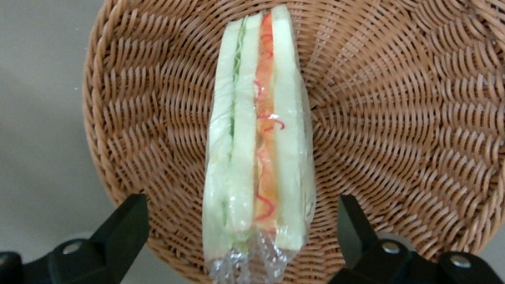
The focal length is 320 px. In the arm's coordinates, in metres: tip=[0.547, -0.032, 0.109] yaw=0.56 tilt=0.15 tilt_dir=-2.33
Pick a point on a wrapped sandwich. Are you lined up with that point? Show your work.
Wrapped sandwich: at (258, 151)
Going straight down, the gripper lands at: (245, 199)
Gap right in the picture ≈ 0.005 m
Gap up in the picture ≈ 0.024 m
Picture right, in the arm's axes = (cos(yaw), sin(yaw)) = (cos(0.56), sin(0.56)) = (0.847, 0.531)
Picture up, in the arm's axes = (-sin(yaw), cos(yaw)) = (-0.531, 0.847)
Move = gap right × picture right + gap up × picture up = 0.005 × (0.847, 0.531) + 0.024 × (-0.531, 0.847) = (-0.009, 0.023) m
Goal = tip + move = (0.547, -0.032) + (-0.009, 0.023) = (0.538, -0.009) m
Length of the move = √((-0.009)² + 0.023²) = 0.025 m
Lined up (within 0.02 m)? 0.025 ≥ 0.02, so no
